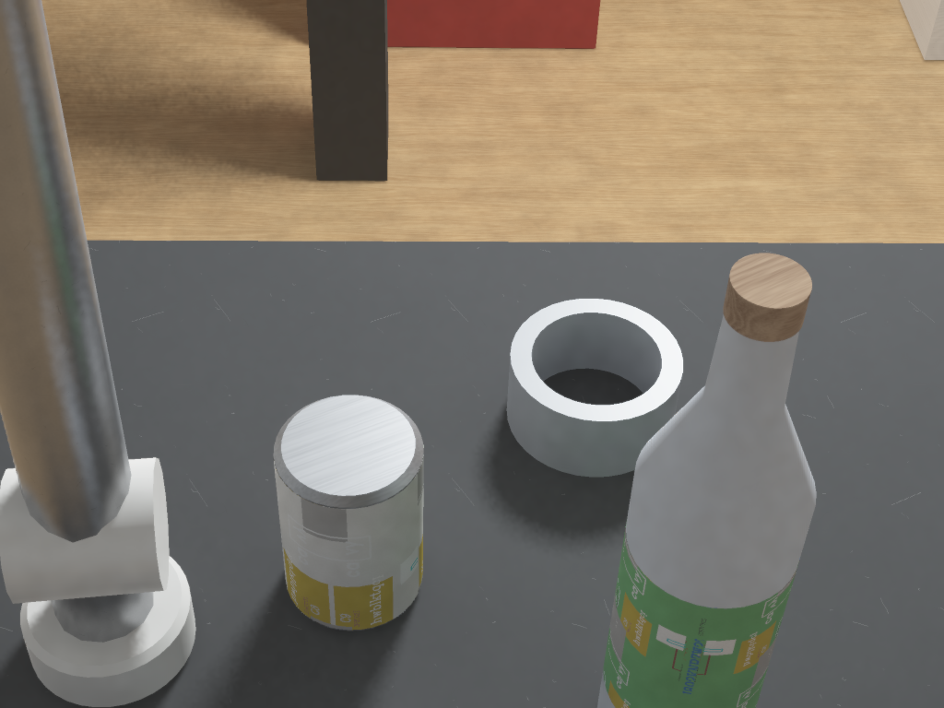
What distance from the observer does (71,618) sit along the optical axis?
0.738 m

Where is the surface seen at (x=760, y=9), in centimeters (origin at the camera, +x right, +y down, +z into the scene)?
(48.6, -58.1, 255.5)

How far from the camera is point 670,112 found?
92.14 inches

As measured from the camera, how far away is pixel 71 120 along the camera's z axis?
89.98 inches

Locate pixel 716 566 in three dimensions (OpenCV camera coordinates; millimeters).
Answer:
(99, 86, 614)

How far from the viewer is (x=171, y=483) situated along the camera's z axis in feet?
2.843

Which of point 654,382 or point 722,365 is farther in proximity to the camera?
point 654,382

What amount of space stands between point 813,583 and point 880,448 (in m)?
0.114

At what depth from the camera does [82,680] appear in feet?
2.434

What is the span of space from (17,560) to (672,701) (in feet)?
1.000

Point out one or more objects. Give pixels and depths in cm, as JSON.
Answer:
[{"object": "can", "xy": [350, 511], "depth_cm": 72.4}]

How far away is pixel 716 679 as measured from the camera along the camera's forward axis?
672 mm

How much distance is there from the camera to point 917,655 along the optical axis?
79.8 cm

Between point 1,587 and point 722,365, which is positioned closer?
point 722,365

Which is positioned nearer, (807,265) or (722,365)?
(722,365)

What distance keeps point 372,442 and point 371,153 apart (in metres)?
1.457

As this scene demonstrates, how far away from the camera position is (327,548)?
29.39 inches

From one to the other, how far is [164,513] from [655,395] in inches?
11.21
